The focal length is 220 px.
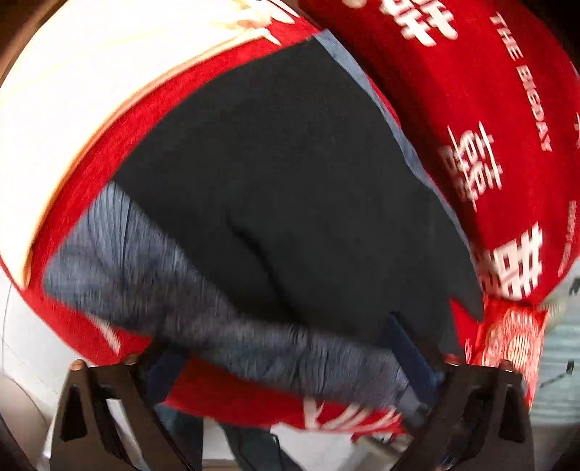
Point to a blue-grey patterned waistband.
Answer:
(217,318)

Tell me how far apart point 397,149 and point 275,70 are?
19.5 cm

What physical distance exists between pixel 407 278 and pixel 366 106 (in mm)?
202

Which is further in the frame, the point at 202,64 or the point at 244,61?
the point at 244,61

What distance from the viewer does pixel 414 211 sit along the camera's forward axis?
0.257 metres

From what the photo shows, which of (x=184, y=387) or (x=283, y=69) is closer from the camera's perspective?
(x=184, y=387)

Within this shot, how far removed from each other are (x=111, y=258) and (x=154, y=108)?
0.096 metres

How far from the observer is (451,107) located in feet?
0.801

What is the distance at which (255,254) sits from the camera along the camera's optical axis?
0.123 meters

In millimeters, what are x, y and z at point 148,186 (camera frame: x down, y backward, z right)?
(-30, -92, -72)

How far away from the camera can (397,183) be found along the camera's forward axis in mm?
239

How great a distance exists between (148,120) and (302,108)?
4.49 inches

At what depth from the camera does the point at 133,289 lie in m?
0.076

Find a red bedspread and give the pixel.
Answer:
(471, 91)

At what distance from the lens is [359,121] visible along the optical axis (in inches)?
7.90

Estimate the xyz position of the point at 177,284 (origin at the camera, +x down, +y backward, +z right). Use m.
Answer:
(0.017, -0.089, -0.051)

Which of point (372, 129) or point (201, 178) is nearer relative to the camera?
point (201, 178)

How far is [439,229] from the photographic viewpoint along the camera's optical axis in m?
0.309

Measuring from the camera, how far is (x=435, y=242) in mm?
287
